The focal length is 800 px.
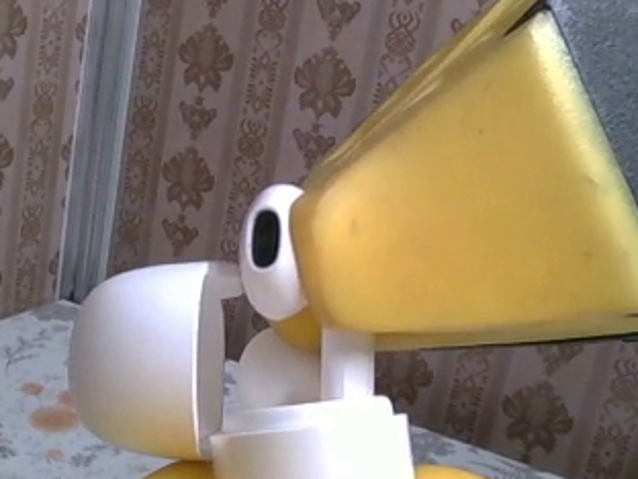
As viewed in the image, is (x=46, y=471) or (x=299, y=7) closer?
(x=46, y=471)

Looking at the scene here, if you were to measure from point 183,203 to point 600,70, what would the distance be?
83.3 centimetres

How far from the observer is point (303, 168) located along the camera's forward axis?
0.83 metres

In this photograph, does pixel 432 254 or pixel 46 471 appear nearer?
pixel 432 254

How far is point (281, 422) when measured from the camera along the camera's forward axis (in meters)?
0.07

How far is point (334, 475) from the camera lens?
7.3cm

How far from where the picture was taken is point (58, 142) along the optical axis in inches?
34.57

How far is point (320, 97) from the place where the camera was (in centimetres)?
81.3

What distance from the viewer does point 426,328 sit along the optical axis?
0.285ft

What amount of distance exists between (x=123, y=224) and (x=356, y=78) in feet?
1.09

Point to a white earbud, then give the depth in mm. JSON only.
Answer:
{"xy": [272, 242], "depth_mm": 92}

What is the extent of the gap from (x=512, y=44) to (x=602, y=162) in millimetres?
15

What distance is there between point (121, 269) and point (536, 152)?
902 millimetres

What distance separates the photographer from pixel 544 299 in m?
0.08

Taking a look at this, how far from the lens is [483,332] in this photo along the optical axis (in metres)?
0.09

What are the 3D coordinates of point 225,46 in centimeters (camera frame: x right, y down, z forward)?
(-10.0, -20.7, 84.6)

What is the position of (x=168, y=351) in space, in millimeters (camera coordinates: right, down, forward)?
(-15, 11, 78)

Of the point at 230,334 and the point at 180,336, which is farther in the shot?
the point at 230,334
